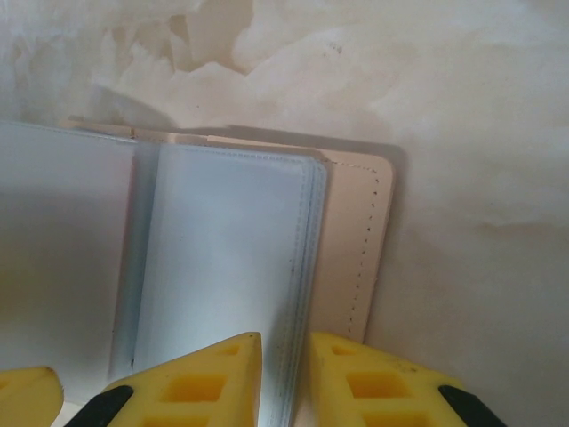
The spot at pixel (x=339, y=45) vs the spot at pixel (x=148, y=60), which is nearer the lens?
the spot at pixel (x=339, y=45)
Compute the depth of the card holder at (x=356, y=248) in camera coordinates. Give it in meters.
0.087 meters
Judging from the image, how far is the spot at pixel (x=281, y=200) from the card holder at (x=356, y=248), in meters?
0.023 meters
